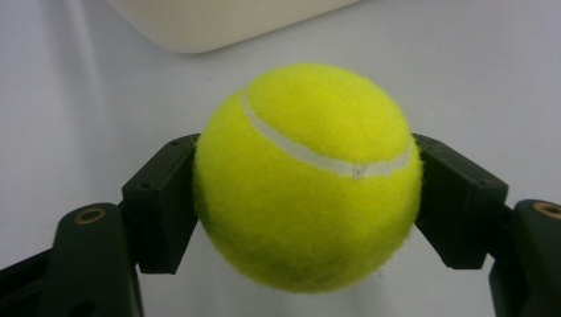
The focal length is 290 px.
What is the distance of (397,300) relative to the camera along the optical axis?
14.4cm

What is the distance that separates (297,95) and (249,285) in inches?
4.35

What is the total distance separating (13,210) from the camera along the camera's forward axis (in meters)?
0.16

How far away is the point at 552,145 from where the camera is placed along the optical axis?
0.494ft

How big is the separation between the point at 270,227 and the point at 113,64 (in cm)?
15.0

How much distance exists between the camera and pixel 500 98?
6.07 inches

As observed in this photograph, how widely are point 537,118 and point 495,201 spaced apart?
12.1 cm

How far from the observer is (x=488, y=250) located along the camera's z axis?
0.244 ft

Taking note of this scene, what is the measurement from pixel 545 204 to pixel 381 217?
39mm

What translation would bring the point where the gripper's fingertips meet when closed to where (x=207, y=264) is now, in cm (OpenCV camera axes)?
(-4.7, 4.9, 3.7)

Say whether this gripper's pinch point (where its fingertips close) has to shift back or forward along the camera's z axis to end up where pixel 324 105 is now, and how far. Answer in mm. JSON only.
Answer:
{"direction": "back", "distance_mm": 38}

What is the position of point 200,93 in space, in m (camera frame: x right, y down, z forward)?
(-0.044, -0.036, 0.159)

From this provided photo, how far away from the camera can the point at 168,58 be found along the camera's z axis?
0.532 ft

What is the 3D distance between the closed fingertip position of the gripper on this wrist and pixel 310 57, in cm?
7.9

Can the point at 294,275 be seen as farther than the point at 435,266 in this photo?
No

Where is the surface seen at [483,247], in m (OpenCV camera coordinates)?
(0.054, 0.024, 0.076)

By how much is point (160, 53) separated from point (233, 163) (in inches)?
4.78

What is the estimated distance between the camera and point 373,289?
0.14 metres

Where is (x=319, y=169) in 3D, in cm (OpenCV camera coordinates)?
(0.9, 0.3, 6.8)

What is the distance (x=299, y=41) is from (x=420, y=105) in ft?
0.24

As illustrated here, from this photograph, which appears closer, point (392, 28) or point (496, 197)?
point (496, 197)

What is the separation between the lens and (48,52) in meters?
0.17

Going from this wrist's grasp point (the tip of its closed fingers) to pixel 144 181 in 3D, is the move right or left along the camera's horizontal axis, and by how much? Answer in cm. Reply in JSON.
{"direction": "left", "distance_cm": 4.3}

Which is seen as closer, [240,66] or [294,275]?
[294,275]

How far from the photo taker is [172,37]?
0.14 m
